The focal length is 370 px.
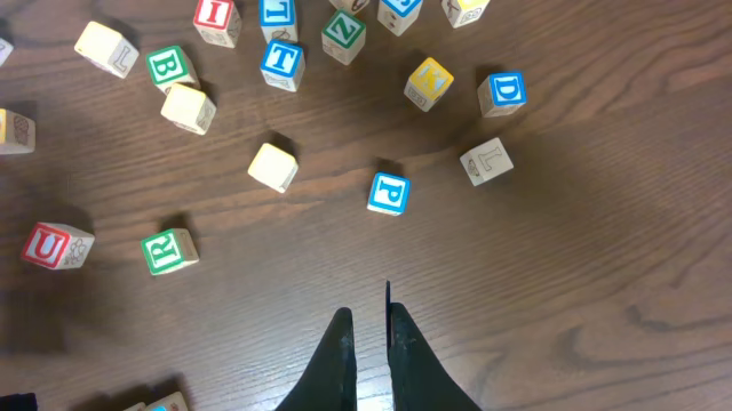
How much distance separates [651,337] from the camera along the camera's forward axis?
0.34 meters

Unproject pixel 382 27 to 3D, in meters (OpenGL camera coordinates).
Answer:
(0.020, 0.176, -0.370)

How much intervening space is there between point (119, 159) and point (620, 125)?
0.48 m

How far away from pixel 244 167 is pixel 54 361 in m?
0.23

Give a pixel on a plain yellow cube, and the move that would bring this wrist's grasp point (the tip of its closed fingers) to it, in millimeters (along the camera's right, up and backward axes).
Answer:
(275, 166), offset (-74, 67, -219)

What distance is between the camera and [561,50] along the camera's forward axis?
1.245ft

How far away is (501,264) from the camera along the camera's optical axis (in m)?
0.35

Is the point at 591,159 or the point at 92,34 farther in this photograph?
the point at 591,159

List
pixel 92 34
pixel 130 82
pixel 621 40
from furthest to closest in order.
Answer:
pixel 621 40, pixel 130 82, pixel 92 34

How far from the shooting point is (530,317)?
13.41 inches

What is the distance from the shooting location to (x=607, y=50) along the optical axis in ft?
1.26

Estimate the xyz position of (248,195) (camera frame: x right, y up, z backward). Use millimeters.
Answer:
(-104, 7, -339)

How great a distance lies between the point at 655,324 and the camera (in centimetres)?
34.6

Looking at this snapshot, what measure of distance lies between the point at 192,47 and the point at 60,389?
0.32 metres

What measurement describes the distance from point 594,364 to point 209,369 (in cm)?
34.5

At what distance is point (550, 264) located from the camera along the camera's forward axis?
1.143ft

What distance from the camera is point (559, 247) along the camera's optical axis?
1.152ft
